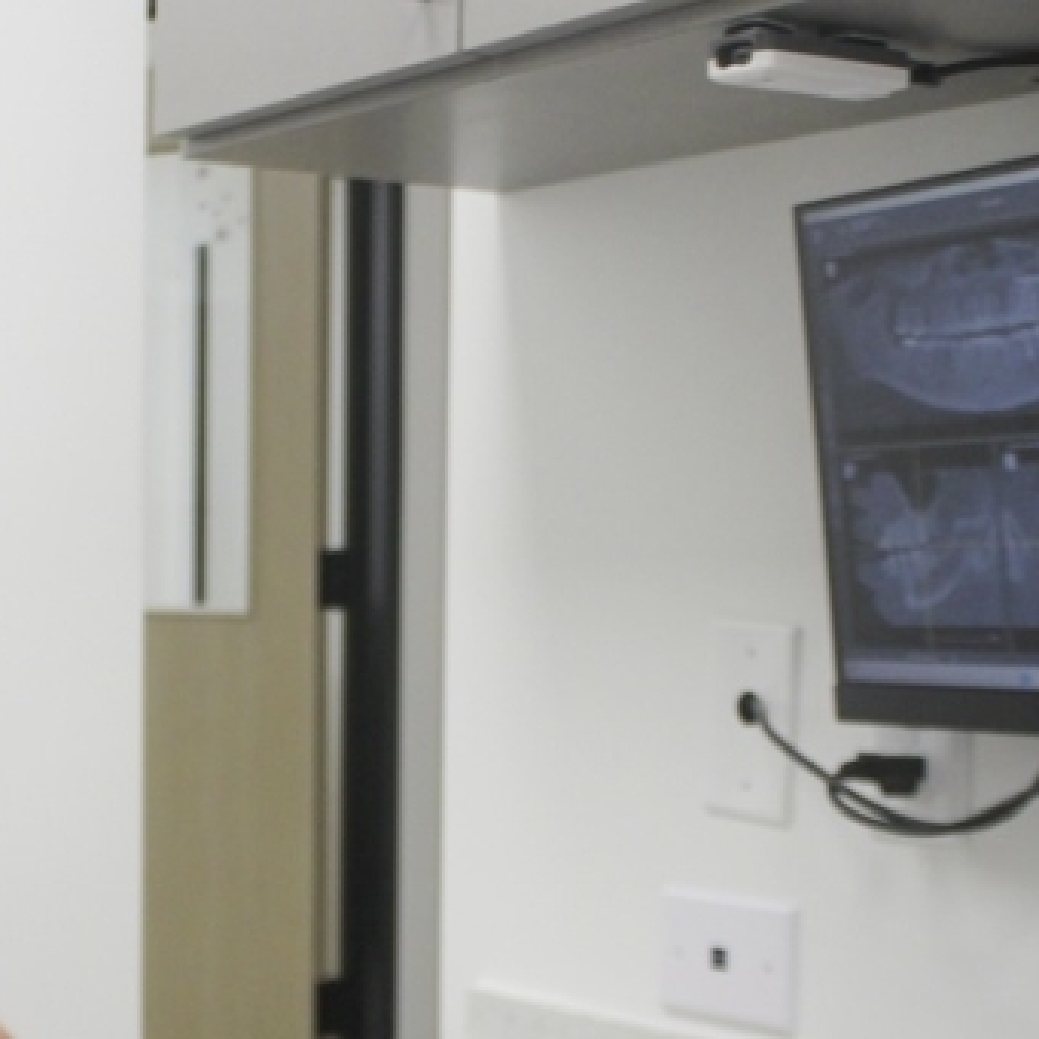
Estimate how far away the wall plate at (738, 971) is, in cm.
179.5
